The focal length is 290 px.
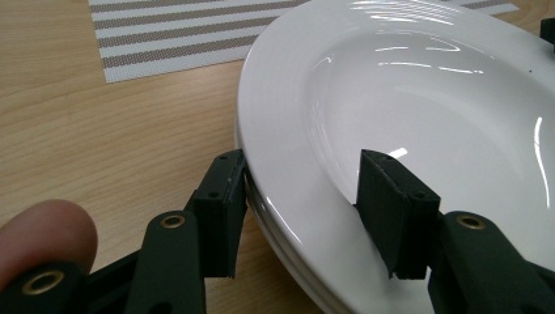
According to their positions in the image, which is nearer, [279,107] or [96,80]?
[279,107]

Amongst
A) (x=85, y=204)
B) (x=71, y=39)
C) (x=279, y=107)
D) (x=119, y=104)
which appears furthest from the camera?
(x=71, y=39)

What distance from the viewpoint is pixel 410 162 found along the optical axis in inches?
5.93

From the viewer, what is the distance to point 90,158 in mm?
146

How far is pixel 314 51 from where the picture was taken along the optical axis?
14.1cm

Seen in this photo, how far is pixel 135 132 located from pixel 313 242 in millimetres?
126

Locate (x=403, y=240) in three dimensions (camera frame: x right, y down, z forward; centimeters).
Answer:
(3.0, 2.0, 6.7)

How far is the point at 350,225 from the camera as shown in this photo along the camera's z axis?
85mm

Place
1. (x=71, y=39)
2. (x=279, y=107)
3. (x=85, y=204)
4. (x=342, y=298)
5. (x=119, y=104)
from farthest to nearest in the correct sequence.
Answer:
(x=71, y=39)
(x=119, y=104)
(x=85, y=204)
(x=279, y=107)
(x=342, y=298)

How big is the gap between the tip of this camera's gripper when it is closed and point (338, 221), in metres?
0.032

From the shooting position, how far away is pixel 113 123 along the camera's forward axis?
0.526 feet

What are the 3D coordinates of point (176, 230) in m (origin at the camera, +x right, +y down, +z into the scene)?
(-0.022, 0.016, 0.062)

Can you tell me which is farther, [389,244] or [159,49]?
[159,49]

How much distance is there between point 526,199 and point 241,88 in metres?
0.153

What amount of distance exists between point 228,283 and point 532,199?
156 millimetres

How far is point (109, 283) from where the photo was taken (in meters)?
0.060

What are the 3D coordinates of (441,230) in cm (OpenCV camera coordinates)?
(3.6, 1.6, 6.2)

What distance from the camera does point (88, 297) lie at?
0.183ft

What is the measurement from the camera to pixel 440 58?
18.0cm

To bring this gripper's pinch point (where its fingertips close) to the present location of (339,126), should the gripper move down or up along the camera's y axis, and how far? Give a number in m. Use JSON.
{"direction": "up", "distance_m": 0.024}

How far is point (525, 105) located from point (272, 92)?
159mm

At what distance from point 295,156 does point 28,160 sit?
0.452ft

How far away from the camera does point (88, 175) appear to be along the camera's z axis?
0.141 metres

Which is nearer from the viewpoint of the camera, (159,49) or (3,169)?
(3,169)

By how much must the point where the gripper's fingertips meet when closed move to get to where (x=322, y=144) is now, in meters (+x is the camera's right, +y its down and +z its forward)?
(0.011, -0.013, 0.017)

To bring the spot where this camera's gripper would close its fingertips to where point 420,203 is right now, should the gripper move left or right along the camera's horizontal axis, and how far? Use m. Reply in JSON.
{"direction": "right", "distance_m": 0.023}

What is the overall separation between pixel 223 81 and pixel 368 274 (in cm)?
15.4
